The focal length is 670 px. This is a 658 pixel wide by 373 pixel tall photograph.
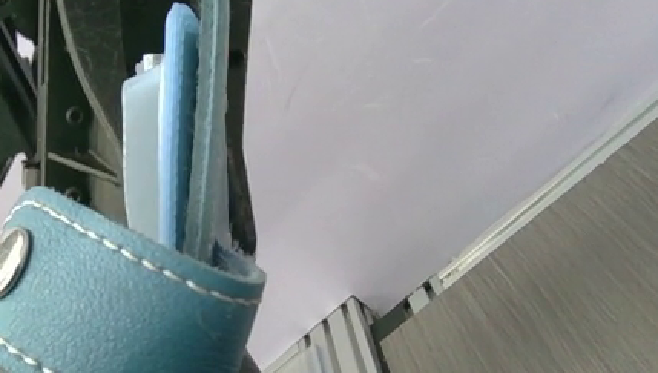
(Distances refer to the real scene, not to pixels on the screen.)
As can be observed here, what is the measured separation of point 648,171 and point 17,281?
1.912 ft

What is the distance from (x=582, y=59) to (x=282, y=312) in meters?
0.397

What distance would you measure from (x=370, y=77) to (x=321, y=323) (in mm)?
292

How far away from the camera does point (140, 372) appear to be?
0.079 m

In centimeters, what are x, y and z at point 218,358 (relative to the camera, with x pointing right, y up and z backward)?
(-1.4, -2.2, -8.5)

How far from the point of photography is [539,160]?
735mm

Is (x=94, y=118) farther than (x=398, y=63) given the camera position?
No

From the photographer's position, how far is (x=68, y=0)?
0.212 m

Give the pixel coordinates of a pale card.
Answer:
[143,140]

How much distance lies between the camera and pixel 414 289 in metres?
0.753

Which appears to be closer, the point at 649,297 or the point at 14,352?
the point at 14,352

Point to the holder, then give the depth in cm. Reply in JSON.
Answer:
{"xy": [212, 79], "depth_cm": 10.0}

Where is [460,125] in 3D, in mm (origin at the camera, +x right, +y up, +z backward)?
(125, 59, -704)

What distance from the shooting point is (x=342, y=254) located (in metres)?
0.751

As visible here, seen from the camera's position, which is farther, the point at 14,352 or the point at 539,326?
the point at 539,326

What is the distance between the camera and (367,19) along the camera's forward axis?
25.33 inches

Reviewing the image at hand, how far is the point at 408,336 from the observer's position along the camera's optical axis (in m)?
0.660

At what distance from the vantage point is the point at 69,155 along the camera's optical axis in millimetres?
224

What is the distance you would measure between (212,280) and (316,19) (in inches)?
22.70
